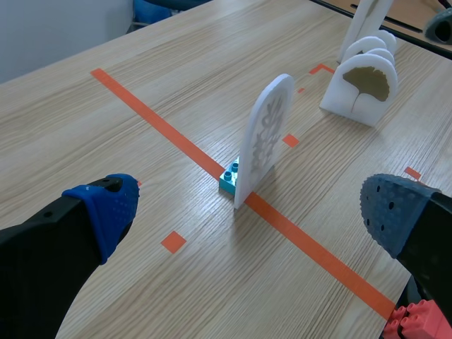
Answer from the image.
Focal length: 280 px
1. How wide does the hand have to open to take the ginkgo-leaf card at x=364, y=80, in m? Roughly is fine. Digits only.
0.09
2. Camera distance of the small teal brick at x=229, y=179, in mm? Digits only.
335
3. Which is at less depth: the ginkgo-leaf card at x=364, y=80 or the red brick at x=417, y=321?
red brick
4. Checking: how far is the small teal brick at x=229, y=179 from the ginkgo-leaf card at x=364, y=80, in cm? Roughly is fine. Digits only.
24
